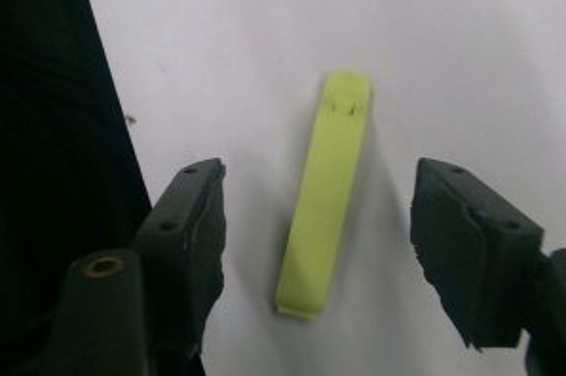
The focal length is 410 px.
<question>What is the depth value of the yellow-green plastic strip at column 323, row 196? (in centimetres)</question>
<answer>About 11 cm.</answer>
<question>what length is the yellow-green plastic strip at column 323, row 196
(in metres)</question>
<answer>About 0.07 m.</answer>
